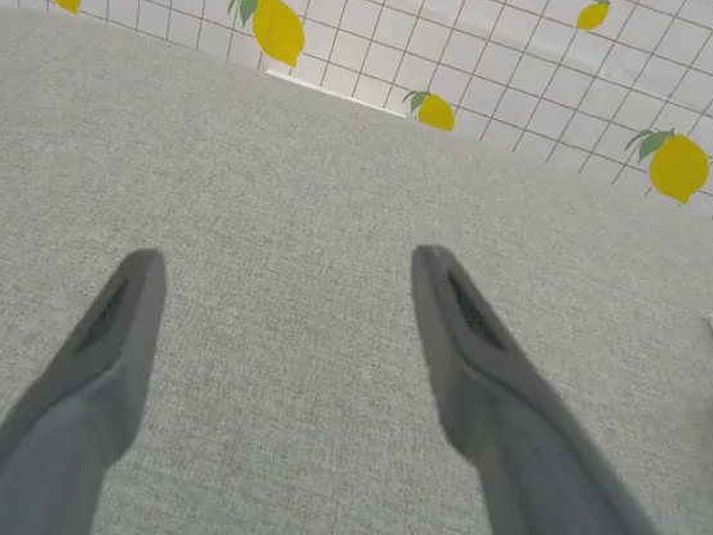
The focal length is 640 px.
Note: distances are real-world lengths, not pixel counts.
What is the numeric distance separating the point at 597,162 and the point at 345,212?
0.732 m

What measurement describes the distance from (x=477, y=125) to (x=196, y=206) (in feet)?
2.354

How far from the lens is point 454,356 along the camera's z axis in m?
0.088

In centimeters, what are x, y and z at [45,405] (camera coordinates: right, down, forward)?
(-3.9, 1.7, 7.5)

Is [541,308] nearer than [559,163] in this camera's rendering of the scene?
Yes

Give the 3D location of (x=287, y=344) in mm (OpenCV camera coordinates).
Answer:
(-25, 27, 225)

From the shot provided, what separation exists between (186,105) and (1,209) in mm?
131

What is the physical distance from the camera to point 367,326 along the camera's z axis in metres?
0.242

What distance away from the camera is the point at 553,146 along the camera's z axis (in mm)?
928

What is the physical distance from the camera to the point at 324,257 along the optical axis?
26.5 centimetres

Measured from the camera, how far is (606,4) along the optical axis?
804 millimetres

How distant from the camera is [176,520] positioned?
6.69 inches

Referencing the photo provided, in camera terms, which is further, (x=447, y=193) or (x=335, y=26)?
(x=335, y=26)

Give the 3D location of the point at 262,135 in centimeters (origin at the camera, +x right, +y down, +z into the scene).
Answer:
(-5.0, -7.2, 33.1)

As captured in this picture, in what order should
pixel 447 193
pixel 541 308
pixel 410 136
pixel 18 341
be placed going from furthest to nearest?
1. pixel 410 136
2. pixel 447 193
3. pixel 541 308
4. pixel 18 341

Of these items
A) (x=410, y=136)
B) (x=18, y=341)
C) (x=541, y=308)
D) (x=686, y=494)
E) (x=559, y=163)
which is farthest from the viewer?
(x=559, y=163)

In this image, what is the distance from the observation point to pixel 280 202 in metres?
0.286

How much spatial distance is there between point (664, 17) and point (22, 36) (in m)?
0.756

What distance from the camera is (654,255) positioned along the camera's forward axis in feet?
1.179

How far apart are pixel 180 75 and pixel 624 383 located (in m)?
0.285

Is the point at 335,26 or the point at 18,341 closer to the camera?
the point at 18,341

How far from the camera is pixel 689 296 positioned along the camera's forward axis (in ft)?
1.097

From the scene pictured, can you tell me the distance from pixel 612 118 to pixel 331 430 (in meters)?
0.813
